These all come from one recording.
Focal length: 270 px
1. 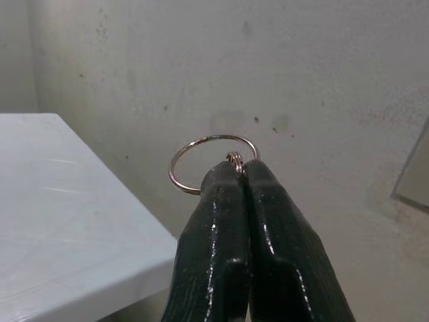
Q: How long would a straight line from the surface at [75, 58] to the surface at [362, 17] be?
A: Approx. 95.1 cm.
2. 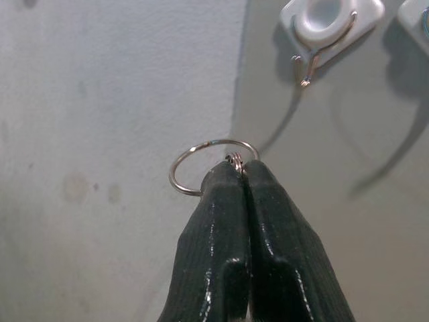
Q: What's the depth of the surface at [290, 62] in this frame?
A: Approx. 16.1 cm.
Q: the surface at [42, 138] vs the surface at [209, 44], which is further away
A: The surface at [42, 138].
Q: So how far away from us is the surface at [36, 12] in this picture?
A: Approx. 40.9 cm.
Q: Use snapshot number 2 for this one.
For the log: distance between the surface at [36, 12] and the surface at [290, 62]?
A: Approx. 42.6 cm.
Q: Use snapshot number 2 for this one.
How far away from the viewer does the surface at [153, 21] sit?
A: Approx. 24.3 cm.
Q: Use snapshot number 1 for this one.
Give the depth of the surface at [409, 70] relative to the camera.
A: Approx. 24.1 cm.
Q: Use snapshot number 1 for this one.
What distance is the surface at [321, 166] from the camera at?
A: Approx. 31.5 cm.
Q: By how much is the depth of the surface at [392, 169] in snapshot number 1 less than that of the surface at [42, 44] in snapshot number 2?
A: 14.8 cm.
